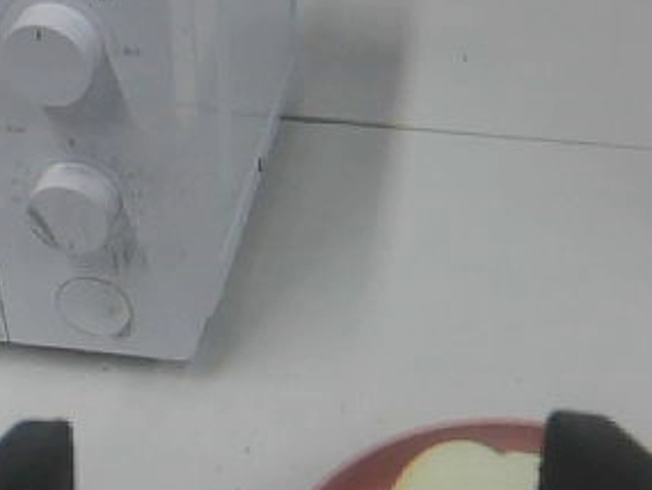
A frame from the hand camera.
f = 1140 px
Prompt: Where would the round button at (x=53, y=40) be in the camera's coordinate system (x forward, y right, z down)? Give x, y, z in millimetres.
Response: 428, -94, -61

